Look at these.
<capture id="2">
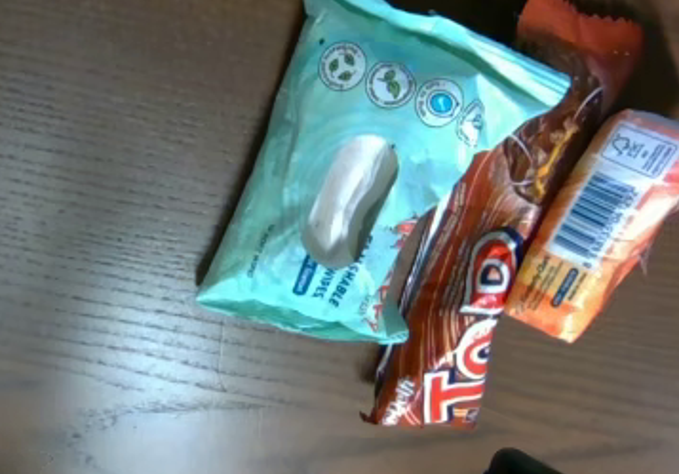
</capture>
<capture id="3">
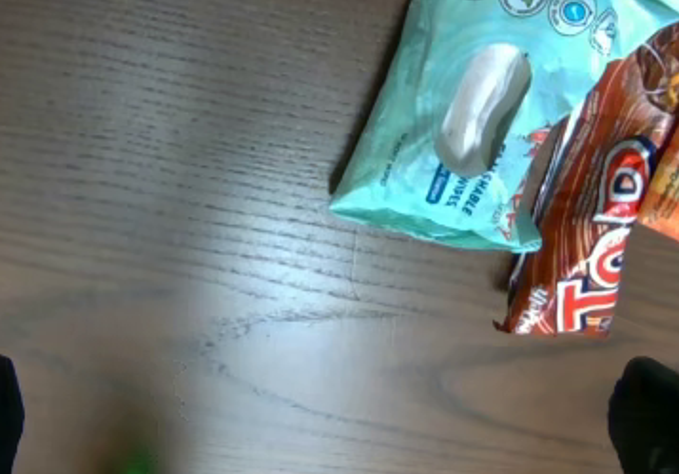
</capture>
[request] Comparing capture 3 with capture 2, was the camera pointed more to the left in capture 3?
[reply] yes
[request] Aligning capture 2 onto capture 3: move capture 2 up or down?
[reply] up
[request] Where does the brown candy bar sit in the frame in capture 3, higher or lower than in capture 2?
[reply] higher
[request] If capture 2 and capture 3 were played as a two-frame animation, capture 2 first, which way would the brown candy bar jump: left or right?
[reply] right
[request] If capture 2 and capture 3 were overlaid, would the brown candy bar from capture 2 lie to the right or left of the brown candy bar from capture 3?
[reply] left
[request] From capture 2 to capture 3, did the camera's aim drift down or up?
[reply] down
